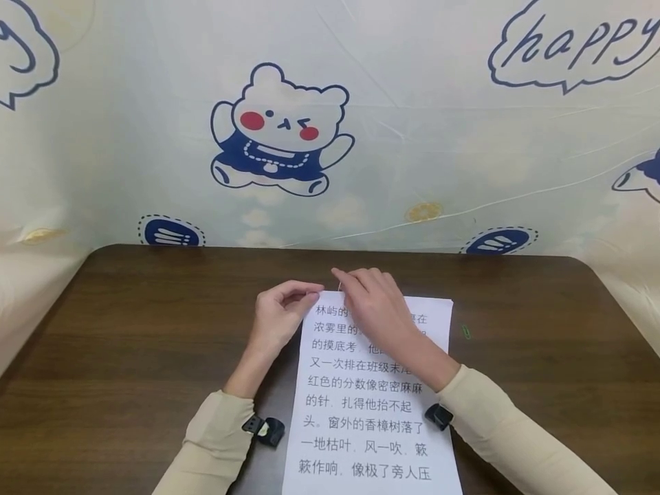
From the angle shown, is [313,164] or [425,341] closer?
[425,341]

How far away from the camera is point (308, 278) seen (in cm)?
58.5

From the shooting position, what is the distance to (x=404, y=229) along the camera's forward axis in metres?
0.60

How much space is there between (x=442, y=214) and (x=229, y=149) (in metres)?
0.36

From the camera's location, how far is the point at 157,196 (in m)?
0.54

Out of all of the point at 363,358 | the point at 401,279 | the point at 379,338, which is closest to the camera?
the point at 379,338

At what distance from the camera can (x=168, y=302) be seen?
55.7 cm

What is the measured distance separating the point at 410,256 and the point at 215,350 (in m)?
0.42

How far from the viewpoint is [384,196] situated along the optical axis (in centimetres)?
52.1

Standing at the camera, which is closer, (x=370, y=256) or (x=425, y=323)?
(x=425, y=323)

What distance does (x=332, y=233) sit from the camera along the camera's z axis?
24.35 inches

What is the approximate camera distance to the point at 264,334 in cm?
39.8

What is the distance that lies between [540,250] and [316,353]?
53.1 centimetres

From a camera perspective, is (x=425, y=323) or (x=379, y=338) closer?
(x=379, y=338)

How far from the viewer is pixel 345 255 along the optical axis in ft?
2.19

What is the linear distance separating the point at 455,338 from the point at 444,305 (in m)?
0.11

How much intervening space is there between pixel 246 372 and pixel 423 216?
0.39 m

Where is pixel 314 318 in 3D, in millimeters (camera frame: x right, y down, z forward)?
(-22, 115, 470)

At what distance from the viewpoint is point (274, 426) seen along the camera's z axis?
15.61 inches

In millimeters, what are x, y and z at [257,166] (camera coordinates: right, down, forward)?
(-105, -130, 468)

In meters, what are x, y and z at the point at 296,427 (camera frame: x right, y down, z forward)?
(-0.042, 0.258, 0.419)

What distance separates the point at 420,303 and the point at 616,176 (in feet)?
1.30

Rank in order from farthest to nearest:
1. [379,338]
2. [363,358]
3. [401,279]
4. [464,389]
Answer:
[401,279]
[363,358]
[379,338]
[464,389]
